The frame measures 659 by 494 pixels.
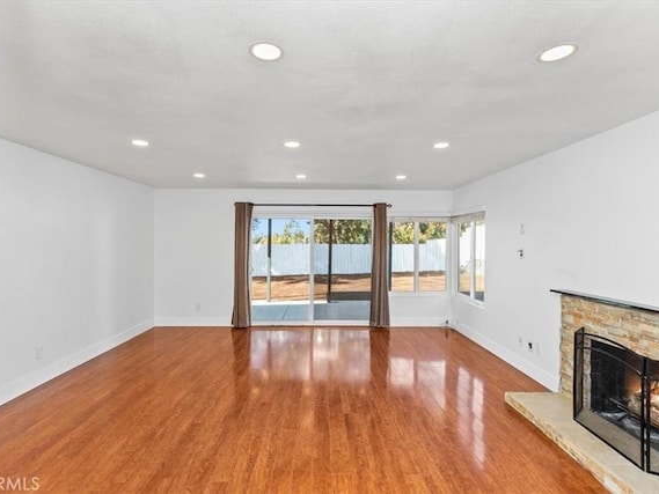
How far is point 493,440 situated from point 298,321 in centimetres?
412

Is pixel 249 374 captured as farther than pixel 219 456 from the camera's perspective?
Yes

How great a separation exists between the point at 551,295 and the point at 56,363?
18.1ft

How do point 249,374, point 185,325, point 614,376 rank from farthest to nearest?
point 185,325, point 249,374, point 614,376

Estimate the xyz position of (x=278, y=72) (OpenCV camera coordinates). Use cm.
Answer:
(-28, -96, 188)

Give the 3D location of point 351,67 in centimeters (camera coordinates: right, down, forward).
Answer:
(12, -96, 183)

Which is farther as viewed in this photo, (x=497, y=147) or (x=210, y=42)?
(x=497, y=147)

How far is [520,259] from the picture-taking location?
13.8ft

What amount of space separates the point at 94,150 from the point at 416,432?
4152 millimetres

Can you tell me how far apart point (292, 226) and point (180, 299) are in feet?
8.04

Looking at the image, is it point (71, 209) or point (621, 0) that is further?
point (71, 209)

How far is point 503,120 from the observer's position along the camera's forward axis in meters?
2.72

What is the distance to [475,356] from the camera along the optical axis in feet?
15.3

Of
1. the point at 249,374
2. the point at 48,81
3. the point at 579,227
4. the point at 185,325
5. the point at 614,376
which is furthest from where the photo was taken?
the point at 185,325

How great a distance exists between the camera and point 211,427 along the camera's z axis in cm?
283

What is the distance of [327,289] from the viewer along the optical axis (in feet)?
21.4

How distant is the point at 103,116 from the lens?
8.40 feet

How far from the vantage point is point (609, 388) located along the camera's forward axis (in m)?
2.80

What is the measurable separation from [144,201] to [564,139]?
5.94m

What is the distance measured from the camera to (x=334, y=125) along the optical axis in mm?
2764

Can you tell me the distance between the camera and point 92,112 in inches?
97.9

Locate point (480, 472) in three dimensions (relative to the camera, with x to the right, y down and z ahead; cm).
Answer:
(101, 152, 234)

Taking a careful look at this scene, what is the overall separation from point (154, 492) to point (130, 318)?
3955 millimetres
